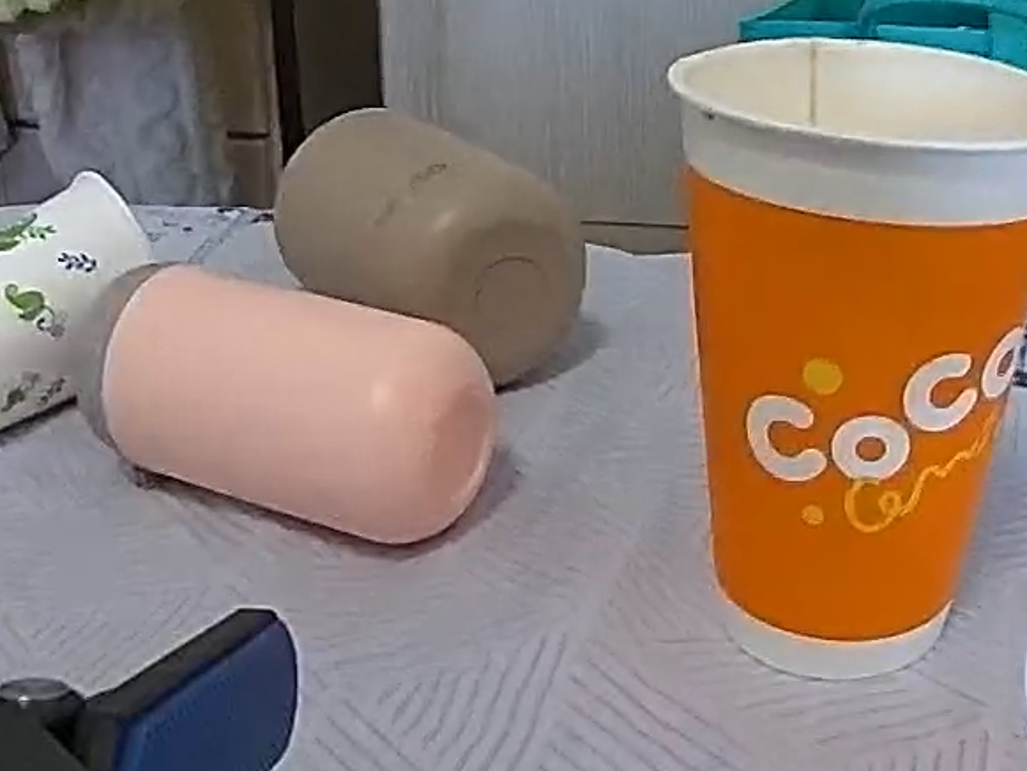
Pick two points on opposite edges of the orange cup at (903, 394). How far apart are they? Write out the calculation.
Real size ≈ 14.1 cm
Edges: (871, 43), (927, 644)
Apparent size = √((927 - 871)² + (644 - 43)²) = 604 px
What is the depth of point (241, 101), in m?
1.215
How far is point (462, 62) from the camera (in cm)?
106.3
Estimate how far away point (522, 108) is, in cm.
106.8
